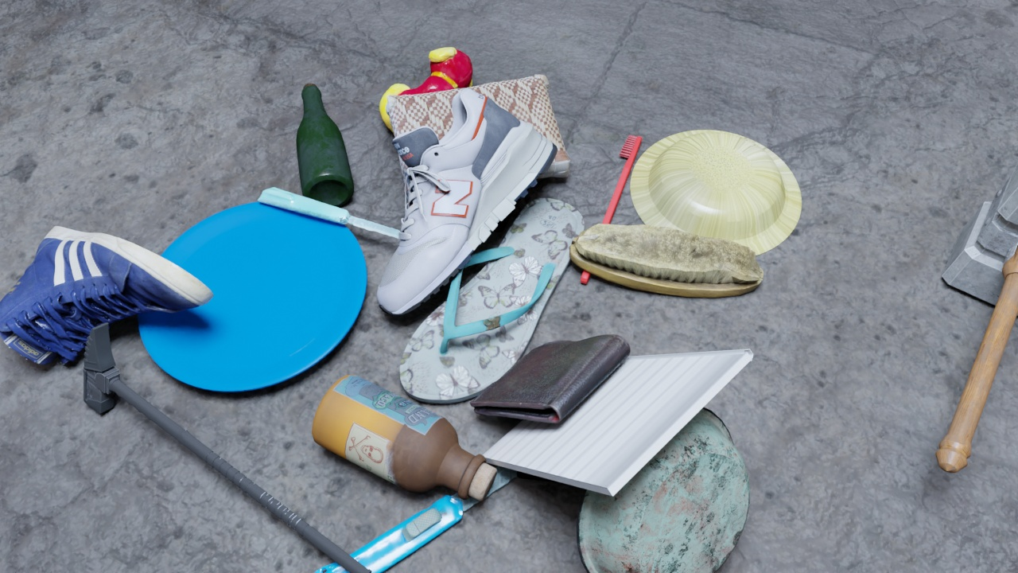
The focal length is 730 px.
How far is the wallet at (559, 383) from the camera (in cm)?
62.6
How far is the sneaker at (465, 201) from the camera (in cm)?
71.0
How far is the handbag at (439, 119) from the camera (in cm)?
79.9
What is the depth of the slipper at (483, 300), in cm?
71.1
